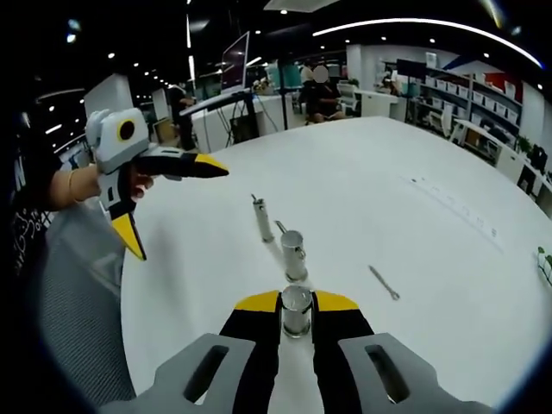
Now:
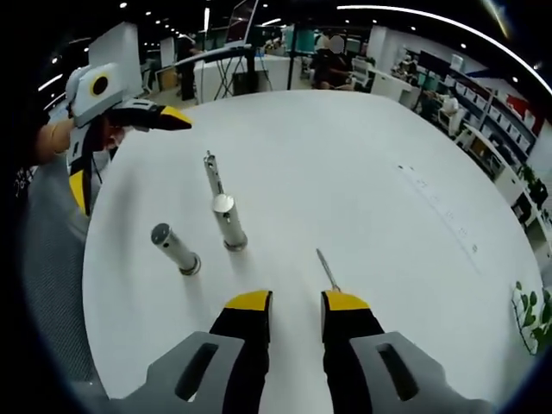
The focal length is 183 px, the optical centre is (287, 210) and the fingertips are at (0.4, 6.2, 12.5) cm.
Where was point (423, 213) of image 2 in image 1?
[441, 215]
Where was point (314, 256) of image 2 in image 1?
[368, 273]
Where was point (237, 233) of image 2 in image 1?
[298, 266]
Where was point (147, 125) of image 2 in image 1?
[180, 173]
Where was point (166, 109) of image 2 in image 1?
[199, 156]
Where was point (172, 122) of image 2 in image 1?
[207, 169]
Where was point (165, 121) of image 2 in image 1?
[199, 168]
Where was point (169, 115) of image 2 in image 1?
[203, 162]
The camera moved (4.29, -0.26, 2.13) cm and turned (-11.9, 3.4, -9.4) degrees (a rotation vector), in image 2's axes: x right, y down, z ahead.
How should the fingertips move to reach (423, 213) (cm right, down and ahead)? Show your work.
In image 1: (441, 215)
Lens distortion: too large to triangulate
Estimated depth ≈ 23.4 cm
Right of the camera ≈ 21.7 cm
Down from the camera ≈ 0.6 cm
From the fingertips = (right, down, depth) − fingertips = (21.7, 0.6, 23.4) − (0.4, 6.2, 12.5) = (21.3, -5.6, 10.9) cm
If I closed now, would that point be between the fingertips? no
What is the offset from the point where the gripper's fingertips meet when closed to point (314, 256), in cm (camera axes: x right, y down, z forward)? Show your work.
In image 1: (368, 273)
Lens distortion: too large to triangulate
Estimated depth ≈ 18.5 cm
Right of the camera ≈ 2.8 cm
Down from the camera ≈ 4.9 cm
From the fingertips = (right, down, depth) − fingertips = (2.8, 4.9, 18.5) − (0.4, 6.2, 12.5) = (2.4, -1.3, 6.0) cm
If I closed now, would that point be between the fingertips? no
